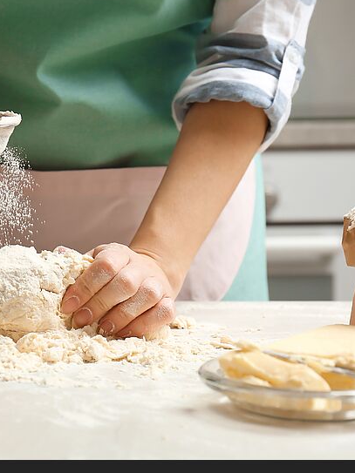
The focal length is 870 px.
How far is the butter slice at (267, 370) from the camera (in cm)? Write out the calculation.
Edge pixels: (218, 358), (330, 389)
True size ≈ 8.5 cm
Size in the image = √((330 − 218)² + (389 − 358)²) = 116 px
Distance from the camera = focal length × true size ÷ size in the image = 870 × 8.5 ÷ 116 = 63.8 cm
